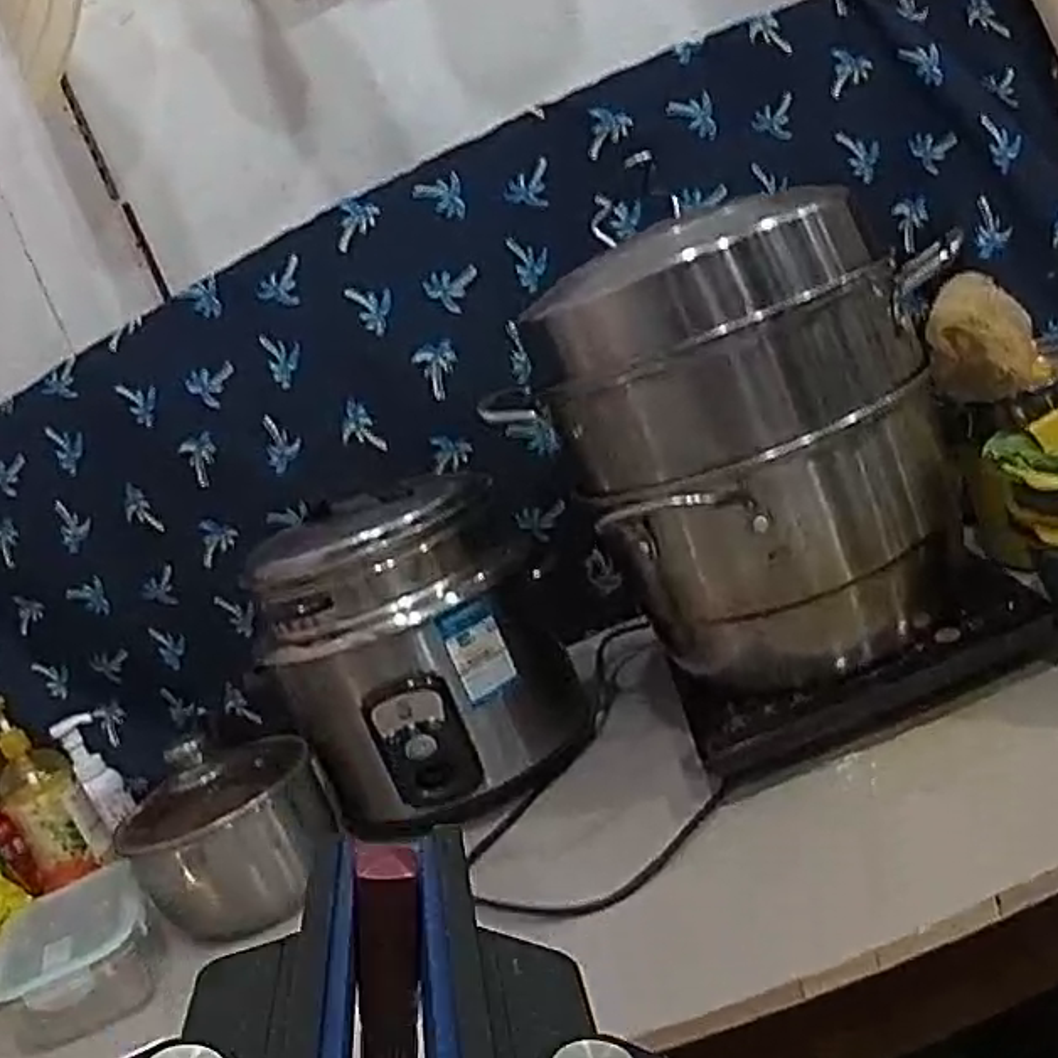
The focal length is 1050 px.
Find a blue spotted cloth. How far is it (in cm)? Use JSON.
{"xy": [61, 553], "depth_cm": 113.6}
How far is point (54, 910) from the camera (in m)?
0.859
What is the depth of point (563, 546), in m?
1.057
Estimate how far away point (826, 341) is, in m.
0.612
